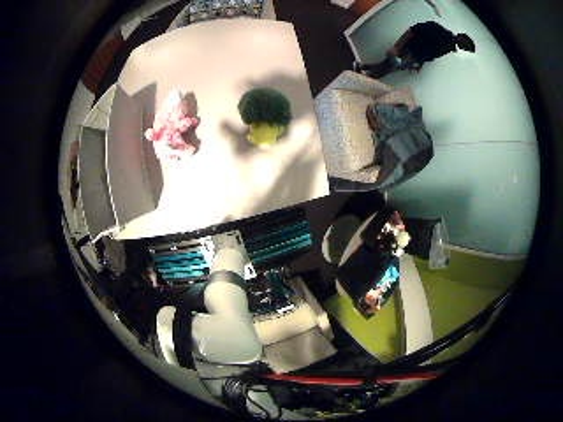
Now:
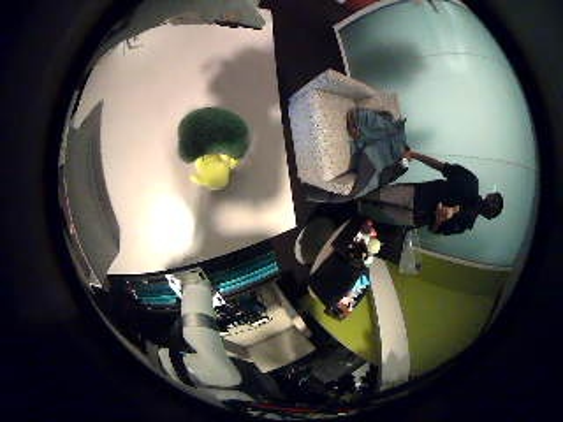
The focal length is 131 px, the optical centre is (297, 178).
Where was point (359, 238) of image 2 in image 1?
[388, 229]
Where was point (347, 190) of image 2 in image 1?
[373, 178]
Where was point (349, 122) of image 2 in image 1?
[369, 116]
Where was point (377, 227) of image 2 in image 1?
[404, 221]
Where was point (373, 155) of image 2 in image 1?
[396, 145]
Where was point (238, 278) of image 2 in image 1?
[273, 247]
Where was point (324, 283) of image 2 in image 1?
[352, 278]
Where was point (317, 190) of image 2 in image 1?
[345, 181]
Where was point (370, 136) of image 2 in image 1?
[391, 127]
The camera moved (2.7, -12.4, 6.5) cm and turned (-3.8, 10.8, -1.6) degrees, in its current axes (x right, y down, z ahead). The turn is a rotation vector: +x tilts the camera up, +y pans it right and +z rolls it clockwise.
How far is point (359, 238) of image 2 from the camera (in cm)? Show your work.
In image 1: (388, 229)
Lens distortion: too large to triangulate
Depth by eye ≈ 94.0 cm
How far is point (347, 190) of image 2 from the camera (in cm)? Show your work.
In image 1: (373, 178)
Lens distortion: too large to triangulate
Depth by eye ≈ 81.1 cm
